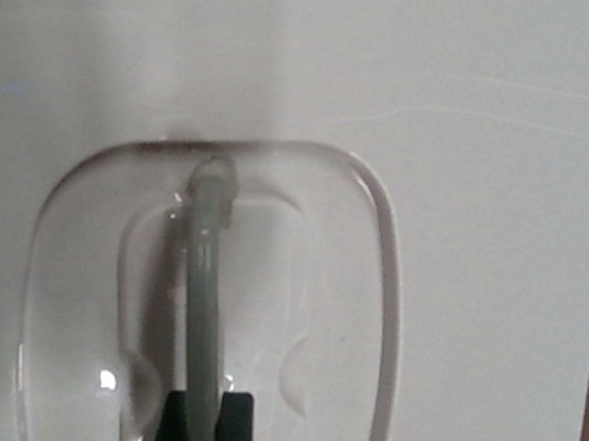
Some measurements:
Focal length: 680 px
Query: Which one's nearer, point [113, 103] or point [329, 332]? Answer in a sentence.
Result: Point [113, 103] is in front.
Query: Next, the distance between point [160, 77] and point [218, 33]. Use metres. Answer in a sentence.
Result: It comes to 0.016 m.
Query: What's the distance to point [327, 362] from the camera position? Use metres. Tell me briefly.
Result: Estimated at 0.183 m.
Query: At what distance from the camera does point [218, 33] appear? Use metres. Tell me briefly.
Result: Estimated at 0.148 m.
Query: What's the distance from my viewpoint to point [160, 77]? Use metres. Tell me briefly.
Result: Close to 0.146 m.
